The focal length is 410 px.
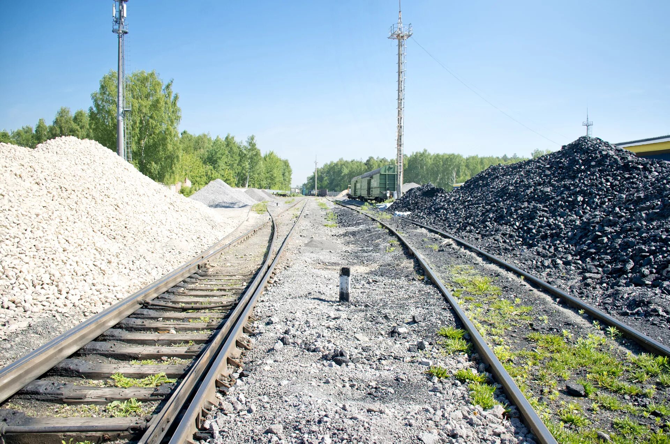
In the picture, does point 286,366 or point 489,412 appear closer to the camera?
point 489,412

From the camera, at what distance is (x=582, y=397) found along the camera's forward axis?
3.71 meters

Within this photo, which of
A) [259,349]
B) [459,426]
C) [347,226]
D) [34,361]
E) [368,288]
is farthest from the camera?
[347,226]

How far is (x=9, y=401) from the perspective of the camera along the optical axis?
344 centimetres

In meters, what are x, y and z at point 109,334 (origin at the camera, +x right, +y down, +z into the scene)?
(-2.64, 1.32, 4.79)

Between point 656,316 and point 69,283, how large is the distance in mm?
8806

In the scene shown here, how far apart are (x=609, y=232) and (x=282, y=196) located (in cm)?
6931

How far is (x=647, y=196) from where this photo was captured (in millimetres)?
10383

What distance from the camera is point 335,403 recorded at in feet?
11.3

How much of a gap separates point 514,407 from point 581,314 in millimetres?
3360

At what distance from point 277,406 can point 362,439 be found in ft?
2.68

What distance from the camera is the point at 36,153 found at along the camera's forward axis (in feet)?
36.2

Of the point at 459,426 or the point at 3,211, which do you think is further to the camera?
the point at 3,211

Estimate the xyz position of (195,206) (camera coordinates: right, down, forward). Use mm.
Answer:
(-5799, -633, 17094)

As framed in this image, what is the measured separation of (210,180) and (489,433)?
66287mm

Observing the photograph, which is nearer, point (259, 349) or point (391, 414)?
point (391, 414)

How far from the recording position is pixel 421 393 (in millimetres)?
3650

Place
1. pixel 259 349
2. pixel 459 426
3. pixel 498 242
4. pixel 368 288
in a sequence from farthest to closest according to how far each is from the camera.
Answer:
pixel 498 242 > pixel 368 288 > pixel 259 349 > pixel 459 426

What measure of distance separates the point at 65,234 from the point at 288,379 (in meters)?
6.56

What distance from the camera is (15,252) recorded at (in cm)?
676

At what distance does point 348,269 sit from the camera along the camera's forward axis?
6504 mm

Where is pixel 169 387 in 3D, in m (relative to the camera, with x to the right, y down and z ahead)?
(-1.42, 1.42, 3.52)

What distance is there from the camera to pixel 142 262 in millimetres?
8914
